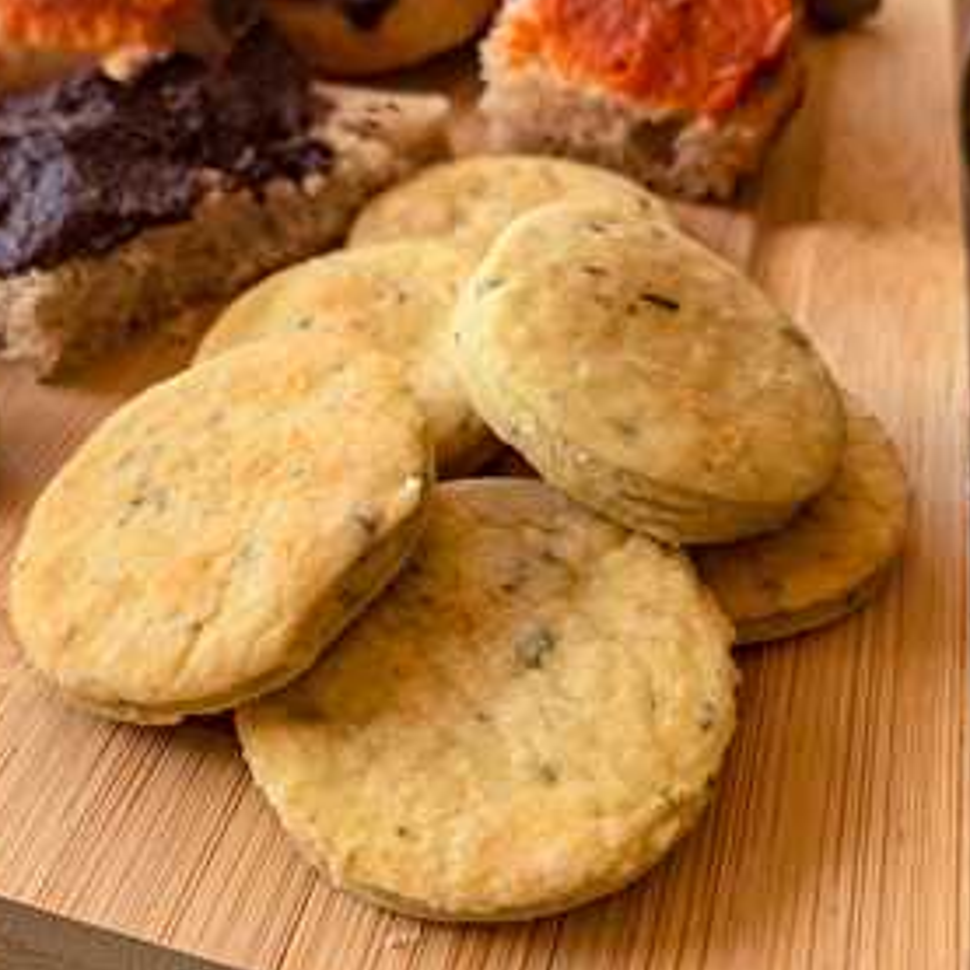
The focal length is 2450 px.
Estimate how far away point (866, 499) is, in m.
0.287
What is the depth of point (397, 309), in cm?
30.4
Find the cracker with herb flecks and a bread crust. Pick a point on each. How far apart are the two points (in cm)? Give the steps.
Cracker with herb flecks: pixel (506, 716), depth: about 26.0 cm
Bread crust: pixel (148, 257), depth: about 32.6 cm
Offset in the image plane: about 6.8 cm
Depth offset = 32.6 - 26.0 = 6.6 cm
Distance = sqrt(offset in the image plane^2 + depth offset^2) = sqrt(6.8^2 + 6.6^2) = 9.5 cm
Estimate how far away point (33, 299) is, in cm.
31.7
